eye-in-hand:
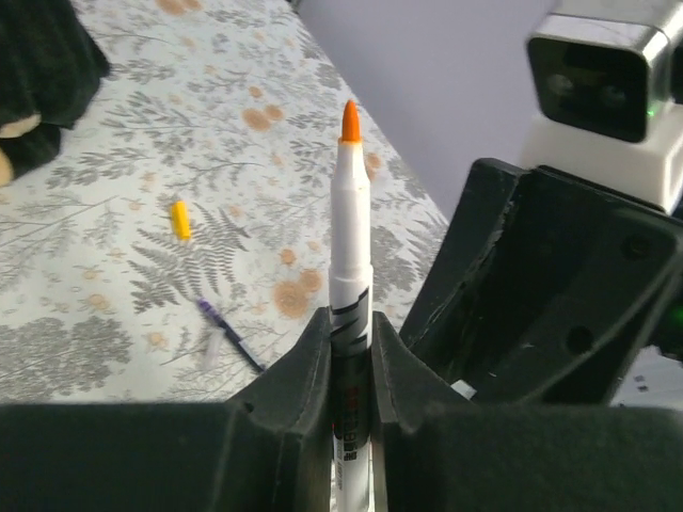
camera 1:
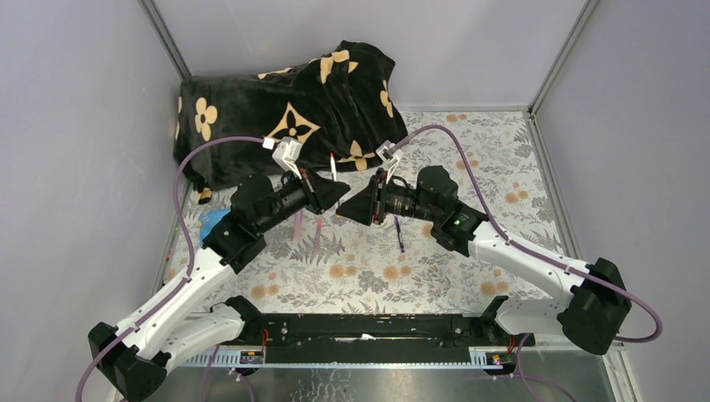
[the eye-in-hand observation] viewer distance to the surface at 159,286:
445 mm
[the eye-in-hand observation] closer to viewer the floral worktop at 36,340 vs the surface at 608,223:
The surface at 608,223
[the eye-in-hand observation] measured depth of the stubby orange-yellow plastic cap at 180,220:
483 mm
